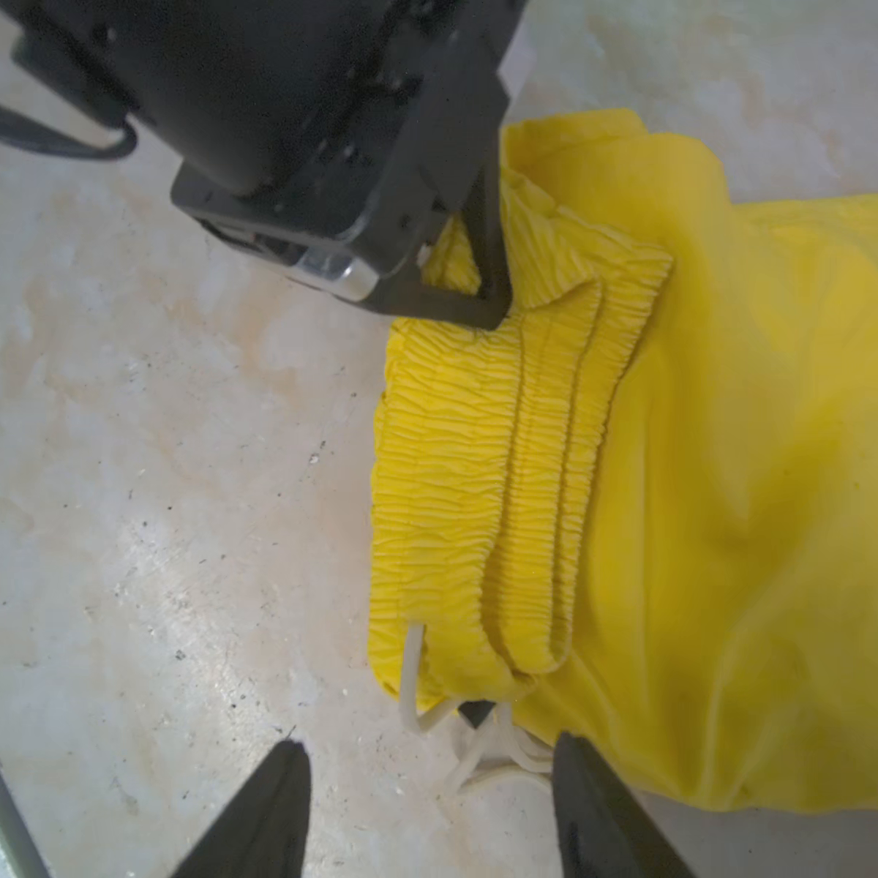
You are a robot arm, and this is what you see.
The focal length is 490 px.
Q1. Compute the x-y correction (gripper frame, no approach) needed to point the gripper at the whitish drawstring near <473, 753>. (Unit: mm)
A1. right 14 millimetres and down 97 millimetres

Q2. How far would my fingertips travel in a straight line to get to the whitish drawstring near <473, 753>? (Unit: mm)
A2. 116 millimetres

